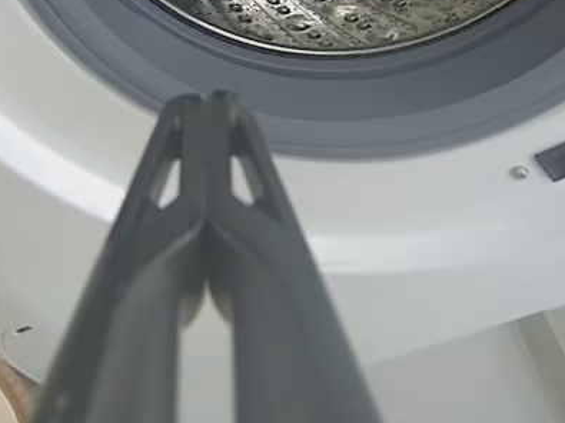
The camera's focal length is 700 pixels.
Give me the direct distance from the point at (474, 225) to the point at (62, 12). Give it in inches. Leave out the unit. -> 10.6
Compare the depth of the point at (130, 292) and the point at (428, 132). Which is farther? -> point at (428, 132)
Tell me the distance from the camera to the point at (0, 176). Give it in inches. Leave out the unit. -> 16.5
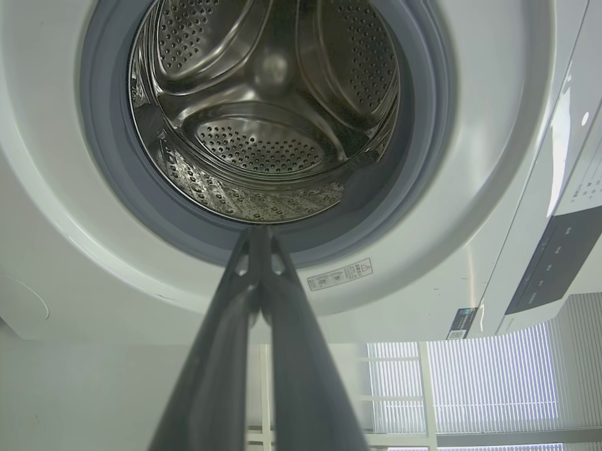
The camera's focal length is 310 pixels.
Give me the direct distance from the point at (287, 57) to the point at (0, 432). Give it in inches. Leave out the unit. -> 33.0
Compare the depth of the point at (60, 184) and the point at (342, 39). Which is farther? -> point at (342, 39)
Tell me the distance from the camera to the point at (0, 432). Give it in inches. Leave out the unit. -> 17.5
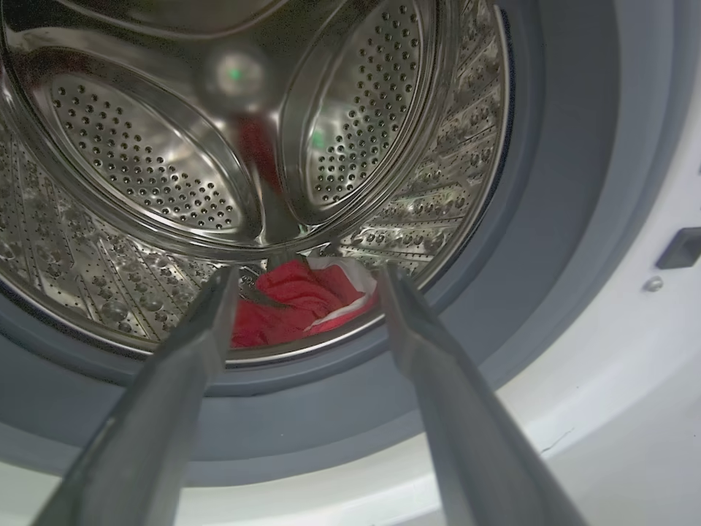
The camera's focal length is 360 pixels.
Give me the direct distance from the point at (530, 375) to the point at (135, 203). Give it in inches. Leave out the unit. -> 20.5
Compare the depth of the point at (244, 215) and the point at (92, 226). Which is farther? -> point at (244, 215)
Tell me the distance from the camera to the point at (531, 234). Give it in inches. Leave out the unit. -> 7.5
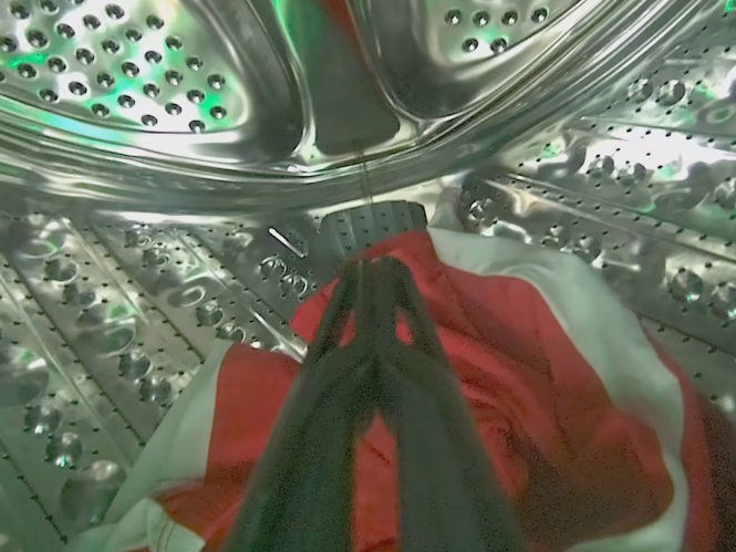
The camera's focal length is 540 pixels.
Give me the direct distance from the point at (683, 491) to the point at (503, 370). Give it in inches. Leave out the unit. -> 3.3
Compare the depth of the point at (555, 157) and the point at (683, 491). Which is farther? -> point at (555, 157)
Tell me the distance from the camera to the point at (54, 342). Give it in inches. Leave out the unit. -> 11.0
